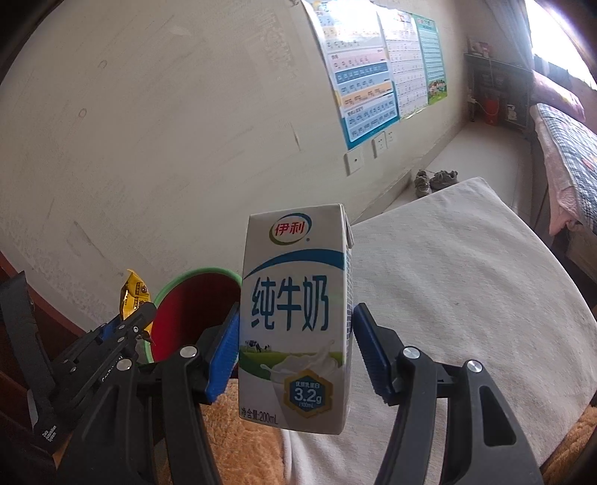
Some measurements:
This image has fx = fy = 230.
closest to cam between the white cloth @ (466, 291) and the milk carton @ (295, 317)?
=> milk carton
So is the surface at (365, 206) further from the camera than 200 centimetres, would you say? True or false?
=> False
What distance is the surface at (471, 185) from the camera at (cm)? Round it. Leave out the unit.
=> 39
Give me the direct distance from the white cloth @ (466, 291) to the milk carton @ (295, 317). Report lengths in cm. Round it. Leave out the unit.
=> 30
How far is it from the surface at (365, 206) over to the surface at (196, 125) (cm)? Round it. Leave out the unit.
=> 77
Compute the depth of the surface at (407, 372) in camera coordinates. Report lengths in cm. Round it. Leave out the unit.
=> 6
